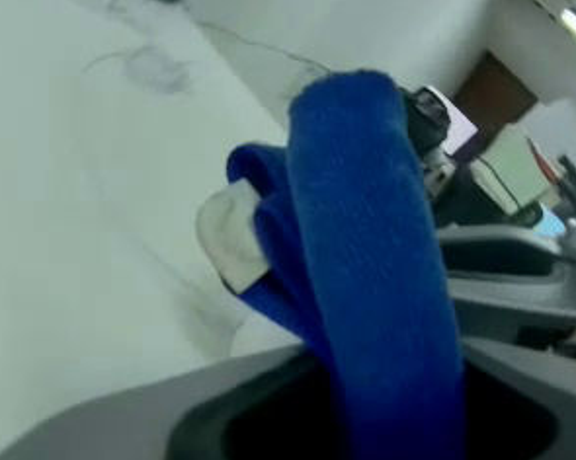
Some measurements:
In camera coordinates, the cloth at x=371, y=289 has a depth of 7.7 cm.
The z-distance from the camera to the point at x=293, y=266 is 10.2 cm.
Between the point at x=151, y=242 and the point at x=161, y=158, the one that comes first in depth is the point at x=151, y=242.
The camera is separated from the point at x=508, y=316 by 10.0 cm.
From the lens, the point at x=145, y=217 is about 23.1 cm away.
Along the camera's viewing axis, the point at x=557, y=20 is 170.0 cm out.
